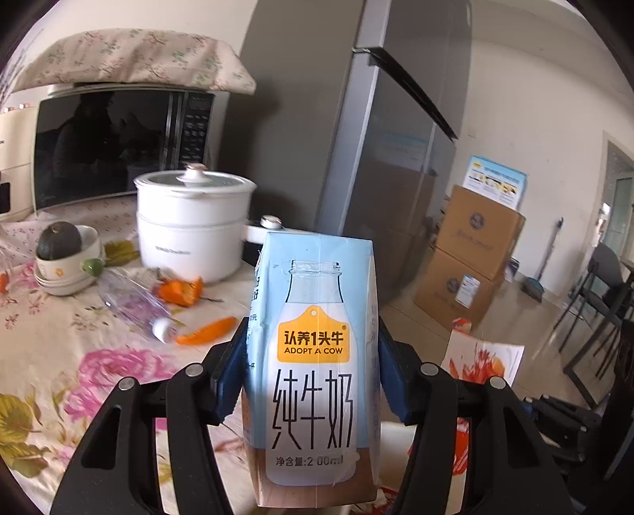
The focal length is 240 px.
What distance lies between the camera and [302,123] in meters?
0.518

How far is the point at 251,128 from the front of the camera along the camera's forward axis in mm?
659

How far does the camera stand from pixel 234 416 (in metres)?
0.211

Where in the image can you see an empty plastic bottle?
(135, 305)

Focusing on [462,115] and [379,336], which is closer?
[379,336]

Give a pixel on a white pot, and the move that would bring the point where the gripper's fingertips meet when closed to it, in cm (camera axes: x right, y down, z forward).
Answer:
(194, 222), offset (-18.2, -9.6, 21.4)

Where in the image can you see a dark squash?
[65, 254]

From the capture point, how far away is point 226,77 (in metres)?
0.413

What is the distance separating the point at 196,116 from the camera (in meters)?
0.451

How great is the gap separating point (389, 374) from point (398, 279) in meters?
1.001

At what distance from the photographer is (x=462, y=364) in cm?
13.5

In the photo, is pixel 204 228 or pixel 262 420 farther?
pixel 204 228

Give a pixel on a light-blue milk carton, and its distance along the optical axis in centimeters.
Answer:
(313,357), 8.6 centimeters

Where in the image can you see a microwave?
(115, 143)

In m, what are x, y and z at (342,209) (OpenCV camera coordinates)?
(0.064, -0.109, 0.496)

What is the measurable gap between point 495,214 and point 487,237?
10.4 cm

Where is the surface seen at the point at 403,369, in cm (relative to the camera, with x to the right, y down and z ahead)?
(3.3, 3.8, 7.7)

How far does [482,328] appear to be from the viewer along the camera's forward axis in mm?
1008

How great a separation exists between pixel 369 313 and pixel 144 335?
32.4 centimetres

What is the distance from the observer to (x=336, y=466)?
0.069 m

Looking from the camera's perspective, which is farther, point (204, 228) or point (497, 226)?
point (497, 226)

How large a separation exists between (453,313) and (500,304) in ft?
2.524
